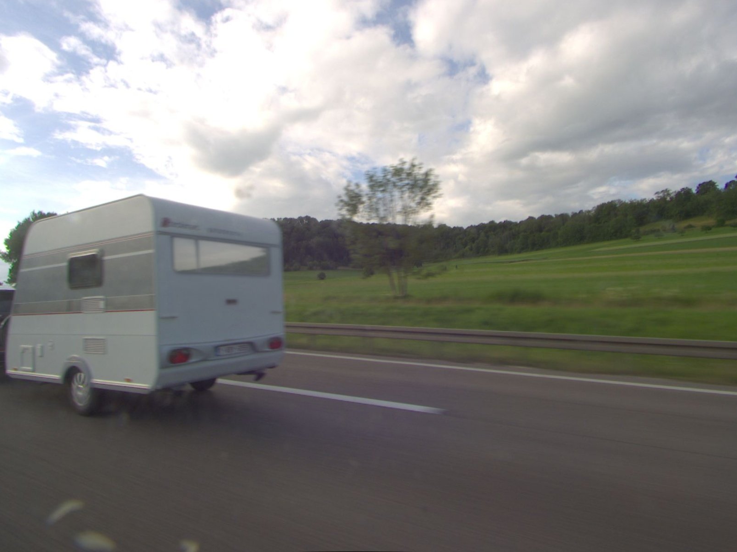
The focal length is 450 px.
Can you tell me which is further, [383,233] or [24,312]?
[383,233]

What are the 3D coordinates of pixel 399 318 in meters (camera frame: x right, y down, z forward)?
(1.26, 1.68, 18.83)

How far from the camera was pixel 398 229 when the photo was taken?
29.9m

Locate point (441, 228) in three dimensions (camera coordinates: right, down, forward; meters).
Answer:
(4.68, -2.94, 29.39)

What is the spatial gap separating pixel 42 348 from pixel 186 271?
335cm

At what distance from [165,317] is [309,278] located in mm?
1742

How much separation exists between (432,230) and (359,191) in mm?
5465

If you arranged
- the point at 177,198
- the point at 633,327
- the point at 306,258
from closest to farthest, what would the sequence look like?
the point at 177,198 < the point at 306,258 < the point at 633,327

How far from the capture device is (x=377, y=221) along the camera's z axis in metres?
33.2

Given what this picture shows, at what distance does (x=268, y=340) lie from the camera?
4605mm

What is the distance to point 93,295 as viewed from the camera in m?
5.24

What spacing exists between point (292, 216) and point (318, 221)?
55cm

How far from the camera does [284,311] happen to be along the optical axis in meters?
4.89

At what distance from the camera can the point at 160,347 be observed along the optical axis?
461cm

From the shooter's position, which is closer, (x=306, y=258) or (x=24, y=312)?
(x=306, y=258)

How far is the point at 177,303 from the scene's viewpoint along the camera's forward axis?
15.0ft

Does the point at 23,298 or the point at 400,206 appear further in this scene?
the point at 400,206

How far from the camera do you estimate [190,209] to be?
443 centimetres

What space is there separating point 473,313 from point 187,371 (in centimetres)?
1537

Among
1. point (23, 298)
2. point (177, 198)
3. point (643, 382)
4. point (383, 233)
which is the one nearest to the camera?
point (177, 198)

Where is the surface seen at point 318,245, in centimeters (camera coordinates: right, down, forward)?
(-61, -36, 555)

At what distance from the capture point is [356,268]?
101 feet

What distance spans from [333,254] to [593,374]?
6346 mm
